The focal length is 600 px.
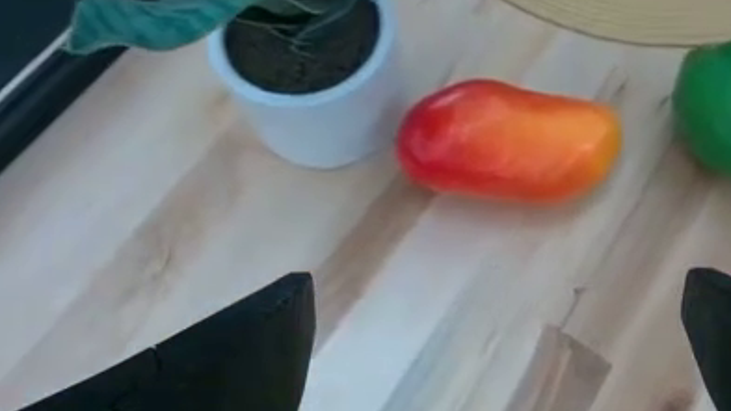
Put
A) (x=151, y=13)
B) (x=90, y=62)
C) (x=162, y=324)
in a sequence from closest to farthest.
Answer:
(x=151, y=13)
(x=162, y=324)
(x=90, y=62)

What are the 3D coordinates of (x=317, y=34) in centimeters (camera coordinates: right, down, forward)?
(-2.4, -8.7, 31.2)

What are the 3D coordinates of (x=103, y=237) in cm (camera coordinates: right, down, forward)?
(-14.9, 1.8, 36.9)

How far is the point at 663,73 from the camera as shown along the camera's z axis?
357mm

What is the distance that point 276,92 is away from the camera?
1.004ft

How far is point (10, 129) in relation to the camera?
387mm

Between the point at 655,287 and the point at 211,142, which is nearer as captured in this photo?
the point at 655,287

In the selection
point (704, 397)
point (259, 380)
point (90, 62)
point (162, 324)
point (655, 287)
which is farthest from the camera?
point (90, 62)

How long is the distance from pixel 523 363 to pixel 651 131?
0.160 m

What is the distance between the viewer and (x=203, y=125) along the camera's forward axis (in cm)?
38.7

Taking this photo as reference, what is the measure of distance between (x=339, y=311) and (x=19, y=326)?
0.579 feet

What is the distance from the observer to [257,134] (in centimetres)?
38.0

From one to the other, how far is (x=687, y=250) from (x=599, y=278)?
53mm

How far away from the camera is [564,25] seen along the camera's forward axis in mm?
379

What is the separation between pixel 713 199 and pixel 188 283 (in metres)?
0.302

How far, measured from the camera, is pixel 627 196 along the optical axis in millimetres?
332

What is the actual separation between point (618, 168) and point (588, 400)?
0.133 meters

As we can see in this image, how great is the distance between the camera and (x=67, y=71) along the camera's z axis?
397 mm

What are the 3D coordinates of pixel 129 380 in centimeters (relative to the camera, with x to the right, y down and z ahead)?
(-2.6, 1.9, 7.1)

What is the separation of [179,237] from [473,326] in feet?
0.575

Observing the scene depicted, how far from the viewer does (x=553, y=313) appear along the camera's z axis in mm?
315

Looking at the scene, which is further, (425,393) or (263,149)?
(263,149)

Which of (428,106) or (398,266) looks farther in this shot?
(398,266)
